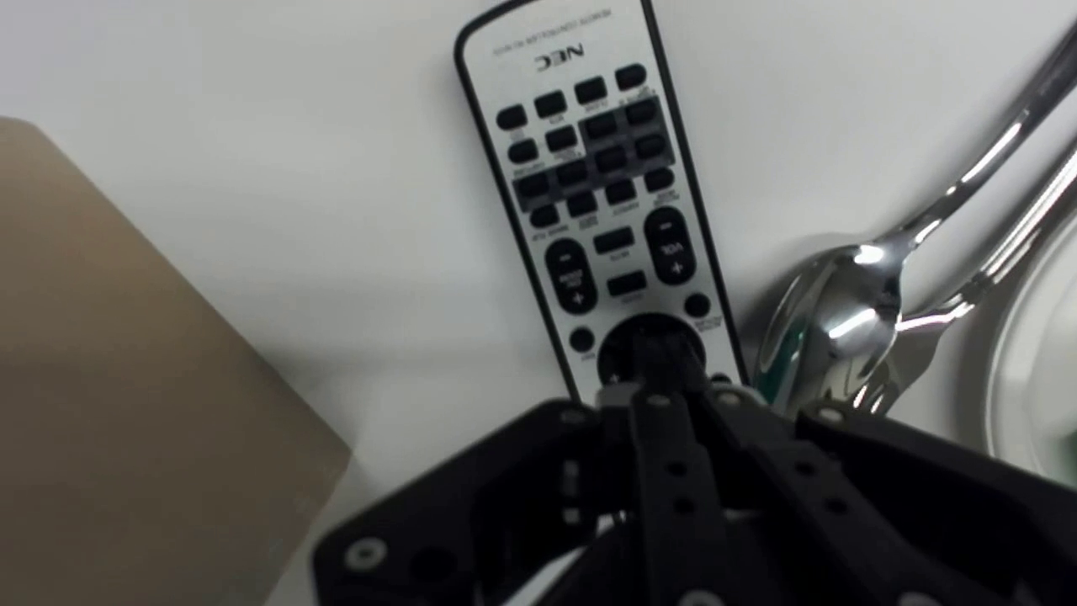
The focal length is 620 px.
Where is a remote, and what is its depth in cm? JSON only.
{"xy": [600, 226], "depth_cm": 16.7}
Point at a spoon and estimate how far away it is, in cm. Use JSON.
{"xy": [833, 323], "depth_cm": 17.7}
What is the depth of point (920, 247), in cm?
18.6
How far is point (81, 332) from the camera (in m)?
0.15
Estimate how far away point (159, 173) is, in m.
0.18
